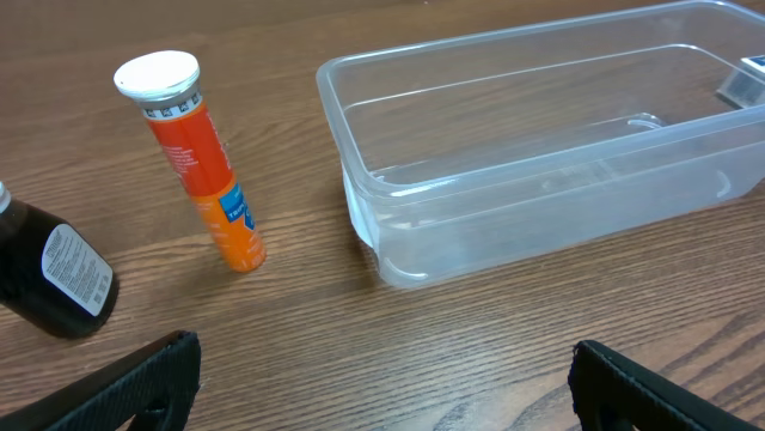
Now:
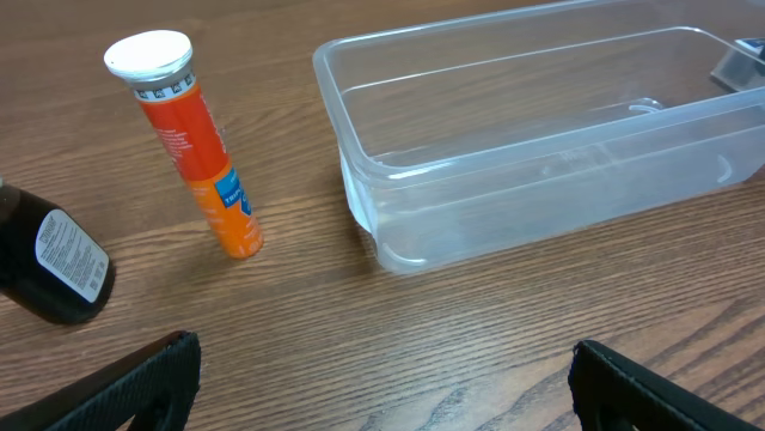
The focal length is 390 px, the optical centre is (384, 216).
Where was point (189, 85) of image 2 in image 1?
[196, 104]
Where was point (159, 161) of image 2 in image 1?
[163, 174]
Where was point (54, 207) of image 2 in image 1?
[60, 222]
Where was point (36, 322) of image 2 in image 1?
[39, 335]
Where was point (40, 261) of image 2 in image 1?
[45, 275]
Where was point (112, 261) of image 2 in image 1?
[116, 274]
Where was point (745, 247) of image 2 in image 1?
[745, 261]
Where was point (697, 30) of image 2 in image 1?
[693, 47]
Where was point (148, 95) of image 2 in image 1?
[156, 114]
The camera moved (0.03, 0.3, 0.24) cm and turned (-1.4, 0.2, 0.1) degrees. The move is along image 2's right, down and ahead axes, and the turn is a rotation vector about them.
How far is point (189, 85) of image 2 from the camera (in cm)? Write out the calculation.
In image 1: (196, 104)
Lens distortion: small
Without the rotation = (196, 104) rotated by (1.4, -0.2, -0.1) degrees = (193, 94)
Parallax in y = 94 - 85 = 9 px, too small to triangulate
Estimated depth ~ 16.8 cm
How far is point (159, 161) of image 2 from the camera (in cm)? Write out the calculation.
In image 1: (163, 174)
Lens distortion: small
Without the rotation = (163, 174) rotated by (1.4, -0.2, -0.1) degrees = (160, 165)
Parallax in y = 165 - 161 = 4 px, too small to triangulate
Estimated depth ~ 32.7 cm
